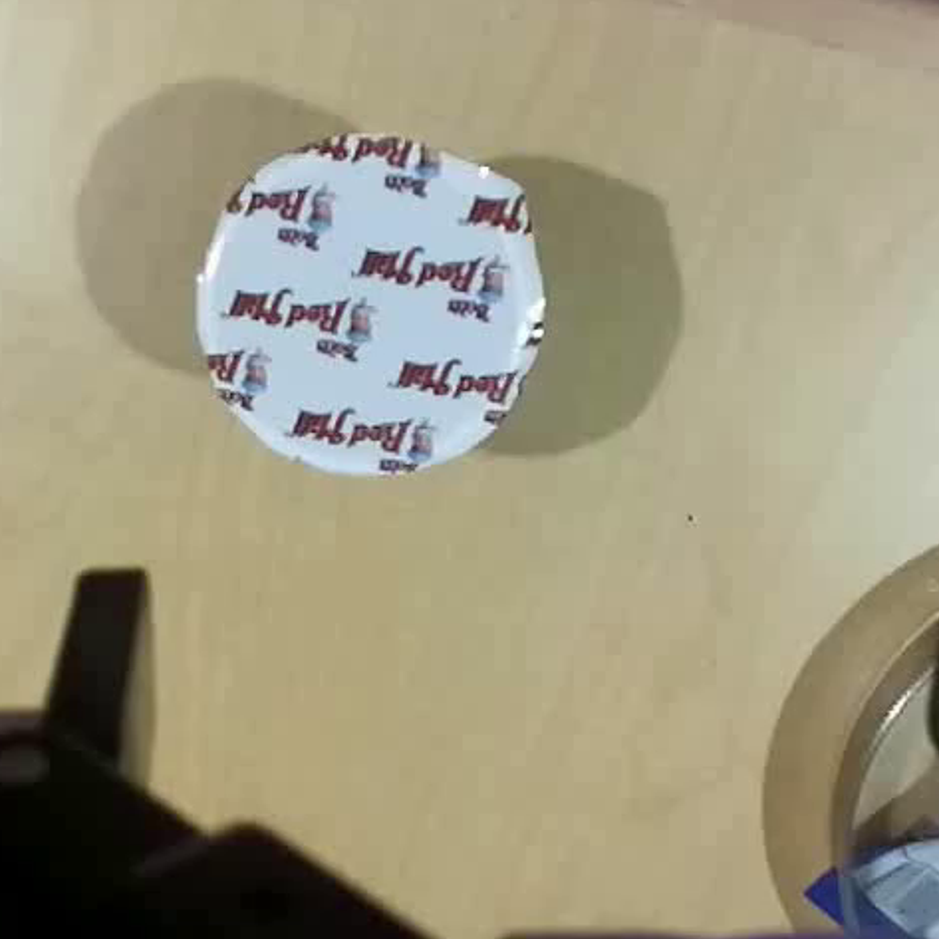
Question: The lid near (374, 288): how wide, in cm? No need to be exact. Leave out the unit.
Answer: 10

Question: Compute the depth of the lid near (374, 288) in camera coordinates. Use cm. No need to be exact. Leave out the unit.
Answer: 41

